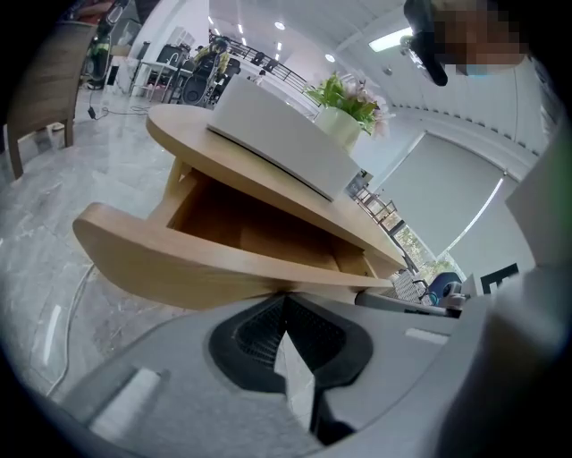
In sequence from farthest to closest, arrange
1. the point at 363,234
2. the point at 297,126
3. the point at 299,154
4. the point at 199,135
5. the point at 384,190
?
1. the point at 384,190
2. the point at 363,234
3. the point at 299,154
4. the point at 297,126
5. the point at 199,135

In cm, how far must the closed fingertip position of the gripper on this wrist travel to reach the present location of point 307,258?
15.2

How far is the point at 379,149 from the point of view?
241.9cm

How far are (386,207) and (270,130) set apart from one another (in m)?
2.43

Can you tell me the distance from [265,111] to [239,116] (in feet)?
0.11

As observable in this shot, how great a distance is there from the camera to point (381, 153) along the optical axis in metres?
2.37

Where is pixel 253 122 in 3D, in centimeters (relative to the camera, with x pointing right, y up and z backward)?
(-4.2, 13.6, -15.1)

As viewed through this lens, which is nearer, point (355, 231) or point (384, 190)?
point (355, 231)

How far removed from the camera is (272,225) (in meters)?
0.26

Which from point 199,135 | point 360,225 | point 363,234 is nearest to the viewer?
point 199,135

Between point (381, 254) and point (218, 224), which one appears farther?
point (381, 254)

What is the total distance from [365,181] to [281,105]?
295.0cm

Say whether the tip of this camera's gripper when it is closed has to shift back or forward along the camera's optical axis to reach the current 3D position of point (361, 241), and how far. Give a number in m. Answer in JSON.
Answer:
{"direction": "forward", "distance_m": 0.090}

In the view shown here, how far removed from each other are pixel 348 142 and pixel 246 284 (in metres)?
0.30

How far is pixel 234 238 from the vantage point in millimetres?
190

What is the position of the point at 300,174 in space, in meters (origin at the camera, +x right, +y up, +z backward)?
(0.025, 0.082, -0.208)

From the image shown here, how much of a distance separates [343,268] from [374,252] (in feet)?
0.26

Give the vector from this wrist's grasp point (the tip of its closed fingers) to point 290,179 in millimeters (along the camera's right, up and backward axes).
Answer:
(-1, 120, -77)

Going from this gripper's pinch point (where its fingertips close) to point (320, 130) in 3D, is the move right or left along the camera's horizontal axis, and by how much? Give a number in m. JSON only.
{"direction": "right", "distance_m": 0.043}

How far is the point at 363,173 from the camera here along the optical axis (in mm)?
2558

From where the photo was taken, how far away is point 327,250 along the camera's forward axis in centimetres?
32.3

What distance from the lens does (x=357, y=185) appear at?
2312 mm

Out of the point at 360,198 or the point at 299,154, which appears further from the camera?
the point at 360,198

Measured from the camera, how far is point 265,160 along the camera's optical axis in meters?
0.19

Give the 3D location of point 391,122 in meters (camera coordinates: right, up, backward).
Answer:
(2.549, 2.469, -2.207)

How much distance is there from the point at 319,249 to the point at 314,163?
190 millimetres

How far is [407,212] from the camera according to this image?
5.823ft
